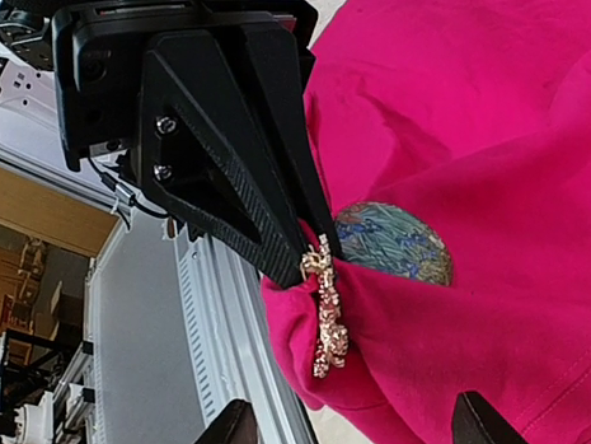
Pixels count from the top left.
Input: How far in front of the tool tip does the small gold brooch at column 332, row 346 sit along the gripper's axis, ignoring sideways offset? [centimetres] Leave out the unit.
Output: 1.6
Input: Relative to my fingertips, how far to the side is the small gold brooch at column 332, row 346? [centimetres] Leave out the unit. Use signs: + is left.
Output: 0.4
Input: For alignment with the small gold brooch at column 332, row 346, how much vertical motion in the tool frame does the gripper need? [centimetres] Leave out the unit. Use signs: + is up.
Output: 0.7
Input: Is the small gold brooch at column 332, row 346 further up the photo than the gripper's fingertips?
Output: yes
